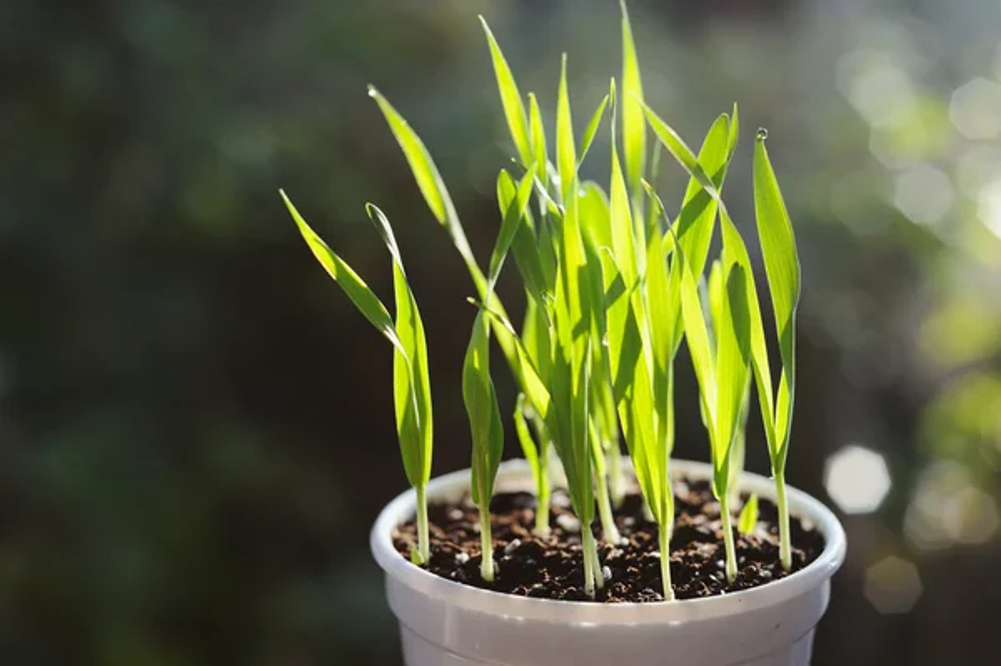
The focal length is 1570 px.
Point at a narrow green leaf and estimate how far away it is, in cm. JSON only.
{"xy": [778, 274], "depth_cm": 27.8}
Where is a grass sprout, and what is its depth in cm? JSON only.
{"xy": [402, 356], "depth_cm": 28.9}
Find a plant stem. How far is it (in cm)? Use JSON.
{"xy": [543, 478], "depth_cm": 31.8}
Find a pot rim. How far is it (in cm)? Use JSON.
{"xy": [608, 610], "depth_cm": 26.2}
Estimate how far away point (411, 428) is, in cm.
29.1
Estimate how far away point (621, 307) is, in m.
0.287
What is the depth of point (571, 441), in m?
0.281
